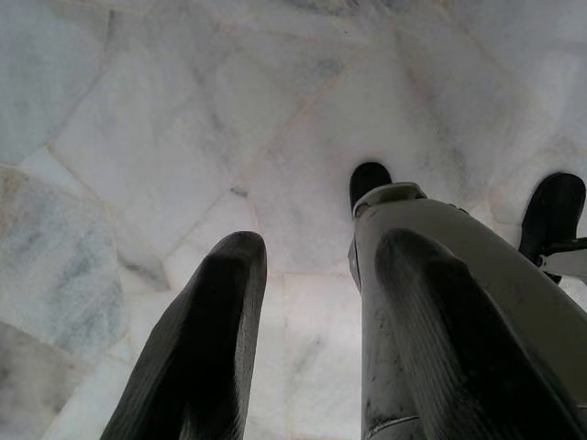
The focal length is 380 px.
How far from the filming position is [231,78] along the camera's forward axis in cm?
60.2

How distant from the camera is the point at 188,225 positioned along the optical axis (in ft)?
2.162

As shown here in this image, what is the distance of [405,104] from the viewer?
0.581 m

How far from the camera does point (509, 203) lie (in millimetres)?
586

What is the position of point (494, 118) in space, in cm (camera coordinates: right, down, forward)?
(30.3, -15.4, 57.1)

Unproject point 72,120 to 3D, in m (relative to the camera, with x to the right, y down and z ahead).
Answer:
(-0.394, -0.173, 0.652)

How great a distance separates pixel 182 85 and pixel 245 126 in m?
0.124

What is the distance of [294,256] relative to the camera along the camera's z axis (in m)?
0.641

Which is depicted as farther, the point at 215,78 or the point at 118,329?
the point at 118,329

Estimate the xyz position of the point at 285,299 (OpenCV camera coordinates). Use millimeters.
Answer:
(-20, 141, 657)

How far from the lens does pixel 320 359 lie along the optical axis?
668mm

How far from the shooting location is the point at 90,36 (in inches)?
24.36

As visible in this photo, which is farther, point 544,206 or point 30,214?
point 30,214

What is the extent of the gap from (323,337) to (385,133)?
0.364 meters

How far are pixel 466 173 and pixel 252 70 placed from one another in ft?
1.236

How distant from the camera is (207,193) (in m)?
0.644

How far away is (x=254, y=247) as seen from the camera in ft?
0.288

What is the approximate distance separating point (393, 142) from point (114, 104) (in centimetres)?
47.3

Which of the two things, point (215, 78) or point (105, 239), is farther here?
point (105, 239)

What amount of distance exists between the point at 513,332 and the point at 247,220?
23.36 inches

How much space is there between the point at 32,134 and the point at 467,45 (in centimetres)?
74.9
